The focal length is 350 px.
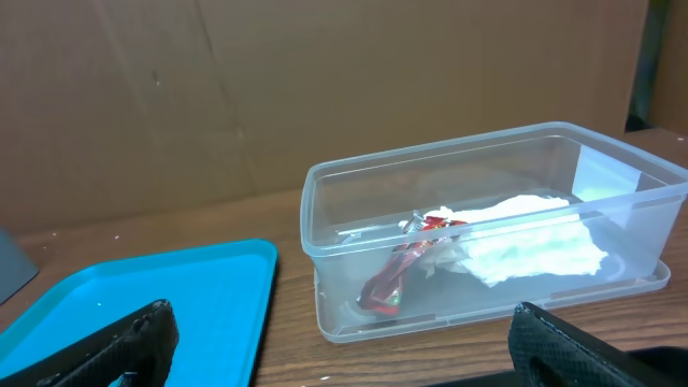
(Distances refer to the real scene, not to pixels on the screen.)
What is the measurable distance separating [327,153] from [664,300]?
476mm

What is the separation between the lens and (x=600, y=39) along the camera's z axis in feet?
1.830

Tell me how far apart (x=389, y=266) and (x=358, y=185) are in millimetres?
172

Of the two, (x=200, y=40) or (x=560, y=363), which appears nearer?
(x=560, y=363)

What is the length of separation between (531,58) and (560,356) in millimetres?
616

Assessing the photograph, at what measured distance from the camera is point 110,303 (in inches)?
16.81

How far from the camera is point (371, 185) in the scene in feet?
1.469

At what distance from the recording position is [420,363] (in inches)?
11.21

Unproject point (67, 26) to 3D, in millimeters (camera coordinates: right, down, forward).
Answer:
(-419, -253, 528)

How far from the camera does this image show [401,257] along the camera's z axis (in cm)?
28.5

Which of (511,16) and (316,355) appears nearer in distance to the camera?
(316,355)

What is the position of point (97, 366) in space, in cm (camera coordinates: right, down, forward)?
(-4.6, 3.3, 6.6)

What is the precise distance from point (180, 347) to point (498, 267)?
0.321 meters

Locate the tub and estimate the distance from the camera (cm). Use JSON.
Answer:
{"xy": [355, 247], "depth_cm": 27.2}

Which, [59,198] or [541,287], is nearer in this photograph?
[541,287]

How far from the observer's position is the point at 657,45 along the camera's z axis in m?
0.563

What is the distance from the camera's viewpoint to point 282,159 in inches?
24.78

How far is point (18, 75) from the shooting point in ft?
1.832
